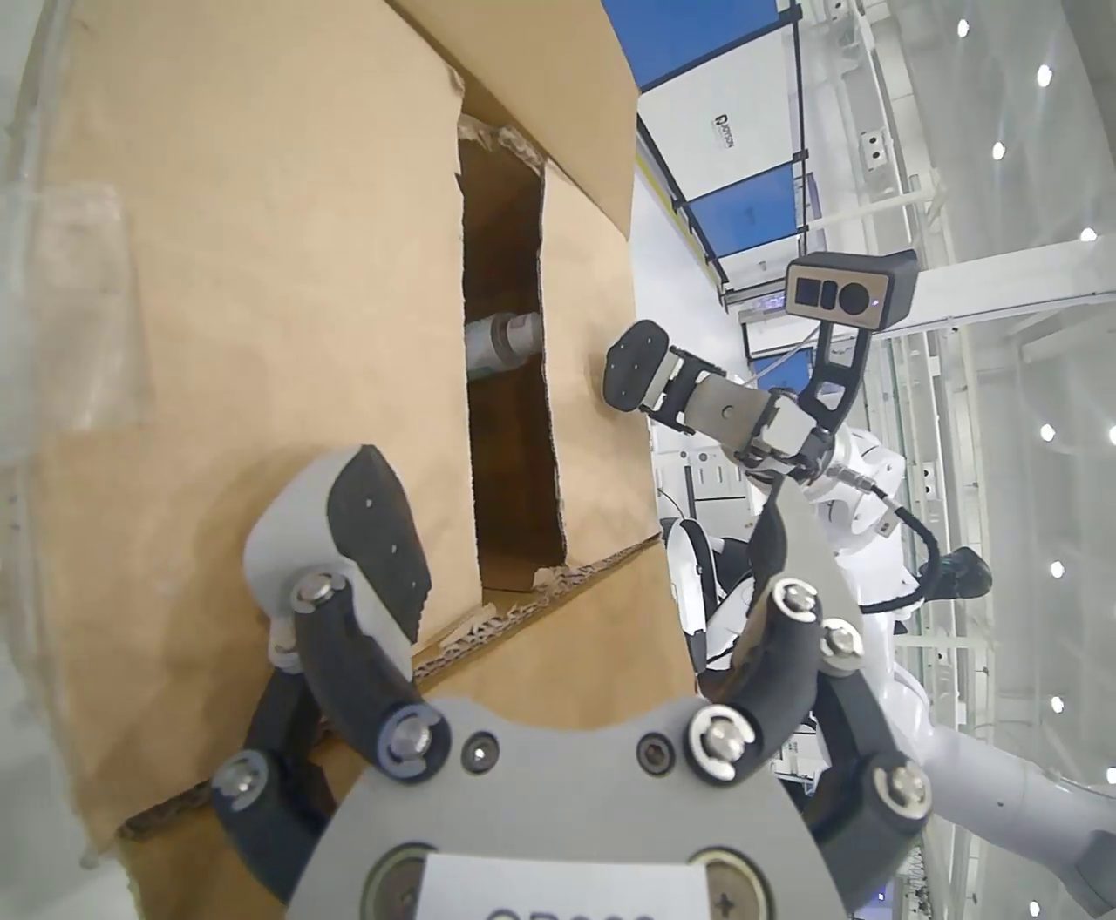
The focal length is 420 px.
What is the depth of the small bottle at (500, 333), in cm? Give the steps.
Physical size ≈ 3.9 cm
Edges: (494, 313), (511, 370)
Size in the image = √((511 - 494)² + (370 - 313)²) = 59 px
Distance from the camera = focal length · physical size / size in the image = 420 · 3.9 / 59 = 27.8 cm
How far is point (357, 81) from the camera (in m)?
0.125
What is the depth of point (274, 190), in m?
0.104
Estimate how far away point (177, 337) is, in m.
0.085
